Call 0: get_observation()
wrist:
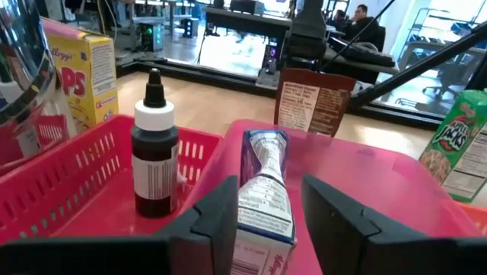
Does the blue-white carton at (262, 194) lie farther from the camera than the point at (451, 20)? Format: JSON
{"result": false}
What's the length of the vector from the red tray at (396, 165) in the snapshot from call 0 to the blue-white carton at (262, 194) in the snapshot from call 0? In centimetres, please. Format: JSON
{"result_cm": 17.9}
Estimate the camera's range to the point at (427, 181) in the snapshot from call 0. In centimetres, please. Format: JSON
{"result_cm": 21.2}
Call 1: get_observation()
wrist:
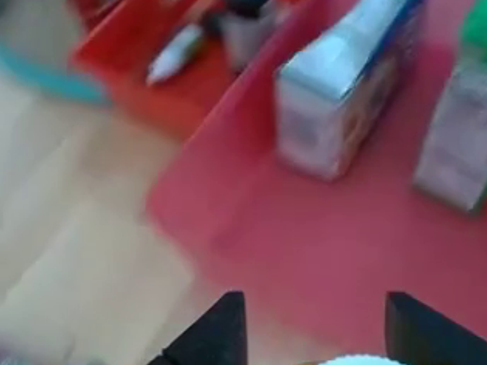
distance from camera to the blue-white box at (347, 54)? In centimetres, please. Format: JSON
{"result_cm": 26.0}
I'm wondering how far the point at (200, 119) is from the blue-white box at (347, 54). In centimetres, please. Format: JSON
{"result_cm": 8.6}
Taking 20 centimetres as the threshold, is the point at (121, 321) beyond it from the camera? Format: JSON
{"result": true}
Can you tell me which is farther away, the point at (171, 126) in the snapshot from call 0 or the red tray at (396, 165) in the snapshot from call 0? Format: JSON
{"result": "red tray at (396, 165) in the snapshot from call 0"}
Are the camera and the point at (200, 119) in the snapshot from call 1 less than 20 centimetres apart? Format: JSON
{"result": false}
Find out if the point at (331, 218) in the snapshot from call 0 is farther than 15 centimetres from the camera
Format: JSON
{"result": false}
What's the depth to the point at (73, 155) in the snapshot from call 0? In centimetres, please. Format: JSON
{"result_cm": 19.2}
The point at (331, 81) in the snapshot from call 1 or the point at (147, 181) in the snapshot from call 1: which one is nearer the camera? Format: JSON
{"result": "point at (331, 81) in the snapshot from call 1"}
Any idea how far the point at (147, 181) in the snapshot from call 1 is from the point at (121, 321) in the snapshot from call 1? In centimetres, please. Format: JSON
{"result_cm": 9.3}
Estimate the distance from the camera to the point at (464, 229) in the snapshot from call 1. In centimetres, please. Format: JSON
{"result_cm": 28.1}
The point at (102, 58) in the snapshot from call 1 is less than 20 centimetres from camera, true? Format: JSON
{"result": false}
